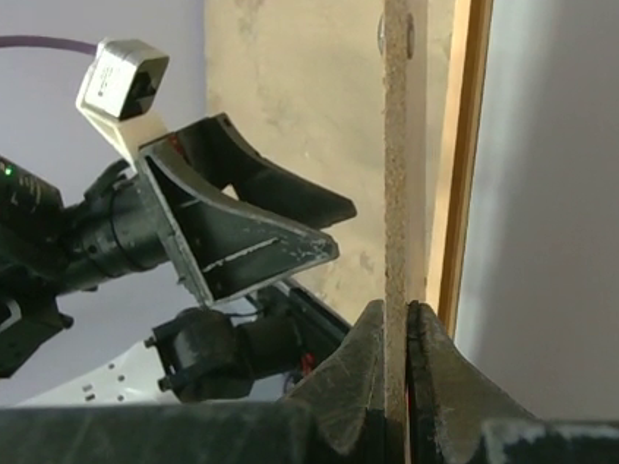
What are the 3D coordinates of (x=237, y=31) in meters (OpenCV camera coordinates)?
(-0.081, -0.233, 0.749)

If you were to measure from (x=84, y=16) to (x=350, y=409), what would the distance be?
0.803 meters

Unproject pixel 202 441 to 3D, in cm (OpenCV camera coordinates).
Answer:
(-0.5, 1.1, 3.5)

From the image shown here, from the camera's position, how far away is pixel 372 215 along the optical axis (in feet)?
1.785

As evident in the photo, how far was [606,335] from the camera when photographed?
1.136ft

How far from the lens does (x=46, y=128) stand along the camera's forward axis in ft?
2.650

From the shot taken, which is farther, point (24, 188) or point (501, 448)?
point (24, 188)

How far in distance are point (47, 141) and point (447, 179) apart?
564 mm

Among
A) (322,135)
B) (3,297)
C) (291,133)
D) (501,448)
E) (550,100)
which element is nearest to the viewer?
(501,448)

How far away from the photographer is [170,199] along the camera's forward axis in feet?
1.207

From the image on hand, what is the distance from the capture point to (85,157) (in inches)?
33.03

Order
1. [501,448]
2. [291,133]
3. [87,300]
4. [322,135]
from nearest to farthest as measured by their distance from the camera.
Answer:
[501,448] → [322,135] → [291,133] → [87,300]

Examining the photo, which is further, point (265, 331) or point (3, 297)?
point (265, 331)

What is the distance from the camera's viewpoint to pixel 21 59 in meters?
0.773

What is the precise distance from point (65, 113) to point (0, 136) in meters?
0.073

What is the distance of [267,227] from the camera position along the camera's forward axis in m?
0.367

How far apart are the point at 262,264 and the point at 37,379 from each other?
2.121 feet

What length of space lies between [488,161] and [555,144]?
0.197ft

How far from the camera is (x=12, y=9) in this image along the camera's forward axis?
0.754 metres

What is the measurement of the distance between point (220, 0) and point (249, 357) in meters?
0.427

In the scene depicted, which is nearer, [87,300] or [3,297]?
[3,297]

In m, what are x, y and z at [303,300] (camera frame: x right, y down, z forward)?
(-0.003, 0.072, 0.684)

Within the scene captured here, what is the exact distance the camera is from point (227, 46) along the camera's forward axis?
0.778 meters
